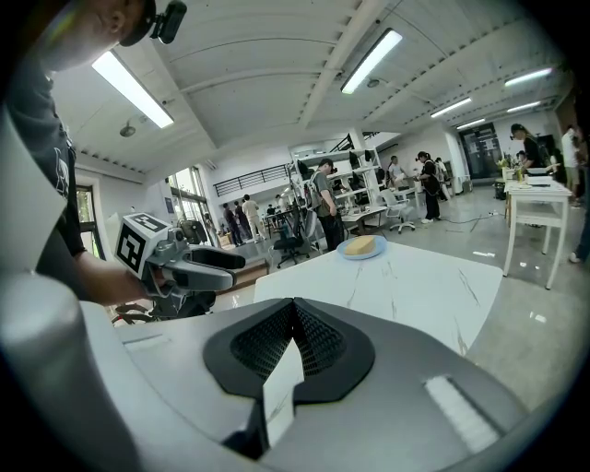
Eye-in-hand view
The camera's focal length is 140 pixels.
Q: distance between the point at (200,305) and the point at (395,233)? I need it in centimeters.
328.5cm
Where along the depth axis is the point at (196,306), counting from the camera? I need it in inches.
42.4in
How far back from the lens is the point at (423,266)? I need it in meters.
0.366m
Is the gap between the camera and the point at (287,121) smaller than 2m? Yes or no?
no
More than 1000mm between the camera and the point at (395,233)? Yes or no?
yes
